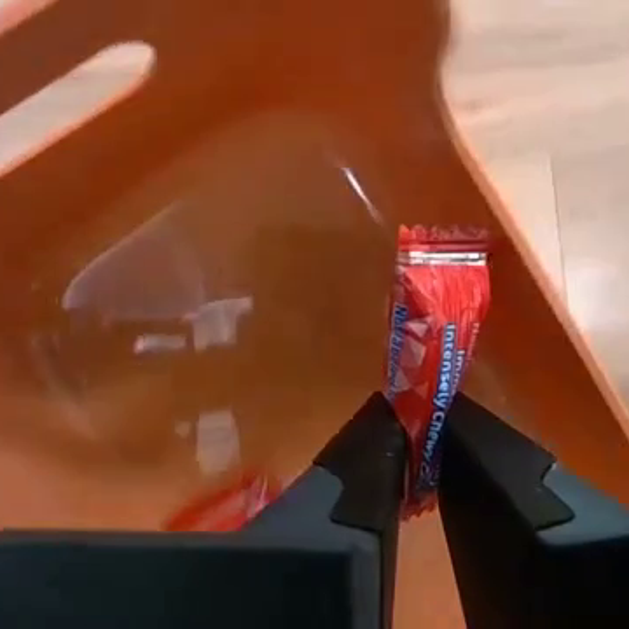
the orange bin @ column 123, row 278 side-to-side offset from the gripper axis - 6 cm left
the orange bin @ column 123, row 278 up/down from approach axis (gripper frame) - 2 cm up
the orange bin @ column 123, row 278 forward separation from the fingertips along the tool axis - 2 cm
